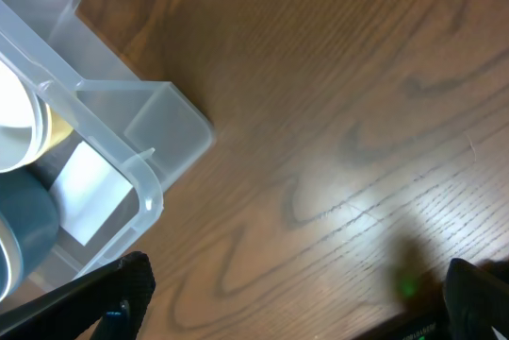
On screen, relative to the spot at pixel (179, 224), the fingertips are lower.
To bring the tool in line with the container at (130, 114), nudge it left.
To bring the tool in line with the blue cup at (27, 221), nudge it left.
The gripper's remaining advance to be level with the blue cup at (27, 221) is 17.5 cm.
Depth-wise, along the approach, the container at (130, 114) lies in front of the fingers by 21.9 cm.
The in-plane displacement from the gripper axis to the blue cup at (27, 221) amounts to 26.2 cm to the left and 9.9 cm down.
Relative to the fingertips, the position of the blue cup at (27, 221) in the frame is higher.
